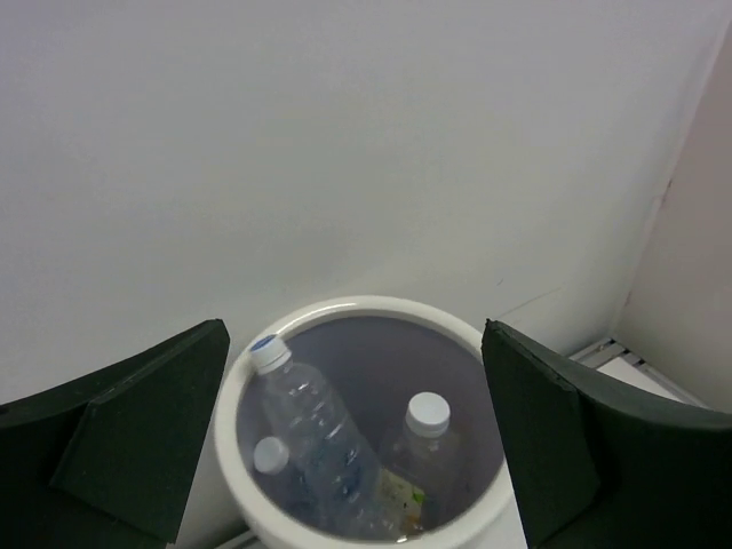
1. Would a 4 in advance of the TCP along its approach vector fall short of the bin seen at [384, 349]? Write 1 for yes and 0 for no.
1
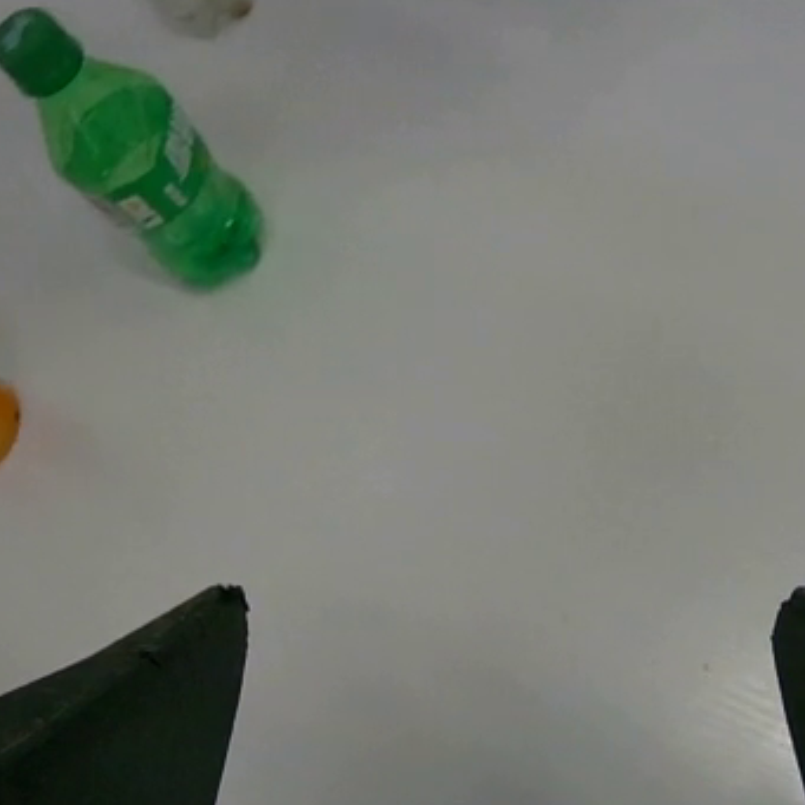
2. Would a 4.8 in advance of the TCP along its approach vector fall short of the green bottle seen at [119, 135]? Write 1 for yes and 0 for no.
1
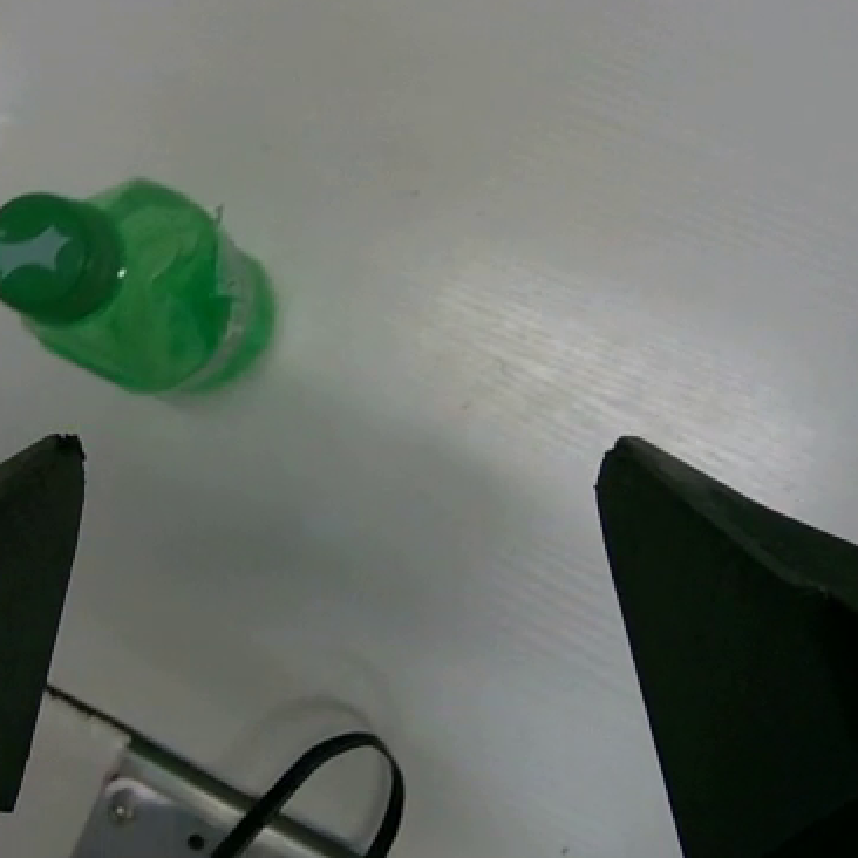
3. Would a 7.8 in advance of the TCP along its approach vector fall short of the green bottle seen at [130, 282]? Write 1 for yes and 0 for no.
0
